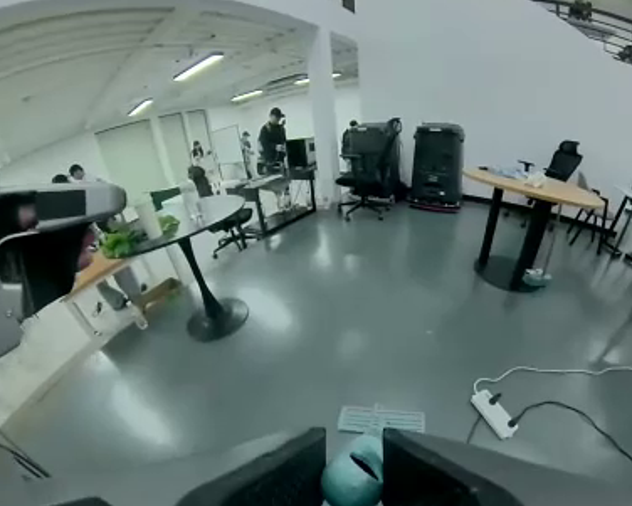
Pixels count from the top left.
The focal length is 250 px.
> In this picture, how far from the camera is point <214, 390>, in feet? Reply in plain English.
The depth is 3.7 feet.
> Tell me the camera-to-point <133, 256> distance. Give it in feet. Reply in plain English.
3.3 feet or so.
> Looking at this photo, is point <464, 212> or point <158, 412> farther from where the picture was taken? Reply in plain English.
I think point <464, 212>.
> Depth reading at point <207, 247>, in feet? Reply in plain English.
11.0 feet.
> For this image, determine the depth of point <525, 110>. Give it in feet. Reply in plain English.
About 8.2 feet.
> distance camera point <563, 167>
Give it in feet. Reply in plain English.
It's roughly 7.6 feet from the lens.
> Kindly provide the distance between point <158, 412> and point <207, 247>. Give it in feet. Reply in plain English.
The distance is about 8.3 feet.
